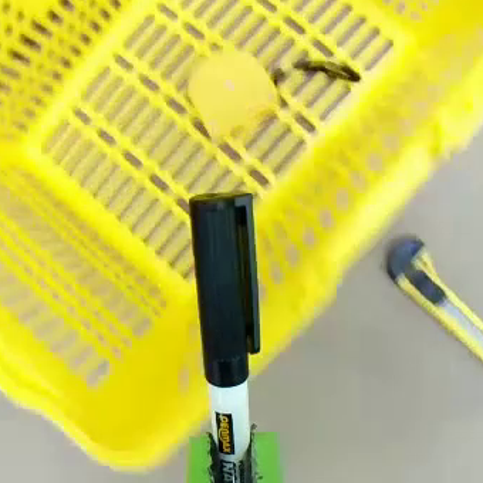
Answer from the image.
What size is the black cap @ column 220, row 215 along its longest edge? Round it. 5 cm
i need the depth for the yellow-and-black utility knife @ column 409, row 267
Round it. 37 cm
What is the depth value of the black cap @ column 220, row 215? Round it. 11 cm
